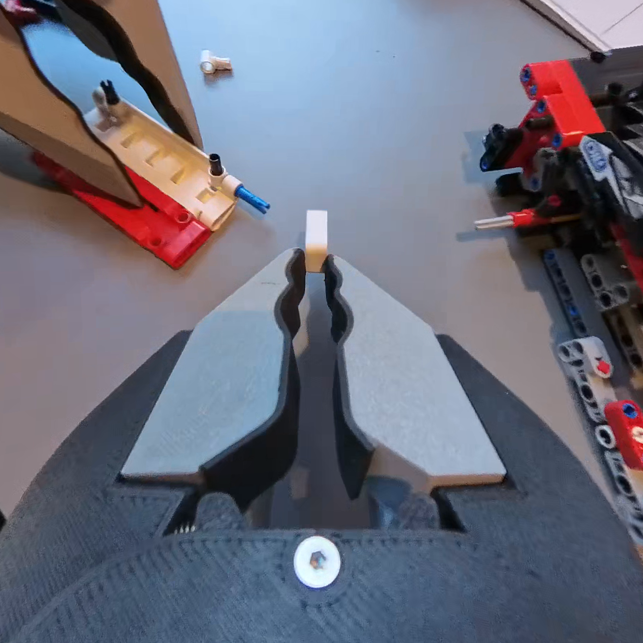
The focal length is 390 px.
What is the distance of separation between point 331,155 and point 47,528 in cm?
17.7

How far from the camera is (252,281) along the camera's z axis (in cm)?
11.4

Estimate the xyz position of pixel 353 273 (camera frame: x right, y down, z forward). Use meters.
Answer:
(0.009, -0.016, 0.119)

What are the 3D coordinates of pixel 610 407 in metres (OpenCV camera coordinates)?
(0.102, 0.030, 0.142)

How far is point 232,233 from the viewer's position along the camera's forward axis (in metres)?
0.173

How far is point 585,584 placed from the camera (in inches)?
2.15

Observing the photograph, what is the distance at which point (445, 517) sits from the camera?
0.063 m

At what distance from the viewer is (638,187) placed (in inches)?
4.62

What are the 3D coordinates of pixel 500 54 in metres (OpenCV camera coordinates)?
(0.099, -0.150, 0.208)

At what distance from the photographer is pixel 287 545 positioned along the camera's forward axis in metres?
0.053

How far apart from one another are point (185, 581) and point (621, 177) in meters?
0.153

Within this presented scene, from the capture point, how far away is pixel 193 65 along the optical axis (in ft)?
0.649

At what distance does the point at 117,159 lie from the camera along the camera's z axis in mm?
148

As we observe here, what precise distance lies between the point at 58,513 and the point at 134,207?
0.465 feet

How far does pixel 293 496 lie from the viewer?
145 mm

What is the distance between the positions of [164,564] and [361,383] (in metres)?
0.046

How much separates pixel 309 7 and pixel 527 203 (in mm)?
167

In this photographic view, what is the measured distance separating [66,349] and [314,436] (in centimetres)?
10.6
